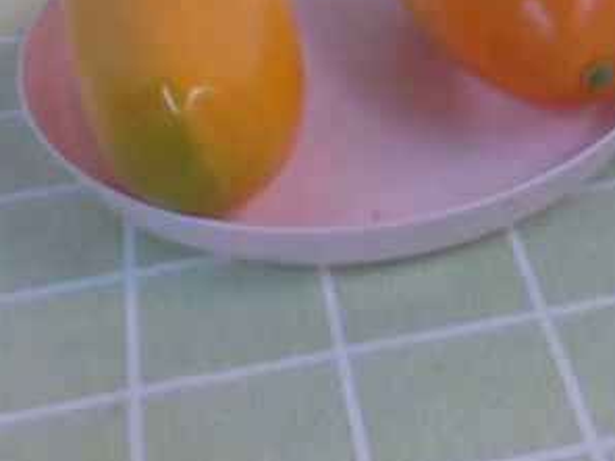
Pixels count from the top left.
**Tell me the distance between point [385, 329] and point [543, 345]. Use inches. Tell me briefly.**
Looks like 1.5 inches.

**Is point [75, 52] farther from the camera than point [420, 79], or is it the other way around? Answer in a sentence.**
Point [420, 79] lies farther out.

**depth of point [603, 109] relative to point [543, 345], how much more
Use inches. Tell me briefly.**
1.9 inches behind.

**What distance separates point [385, 329] from the camera, in inches? Answer in a sentence.**
The depth is 12.1 inches.

**What's the z-distance of point [88, 7] from the camera, in inches? Tell me briefly.**
Depth: 12.5 inches.

**Check whether the distance from the camera to point [350, 368] is below 5.4 inches.**
No

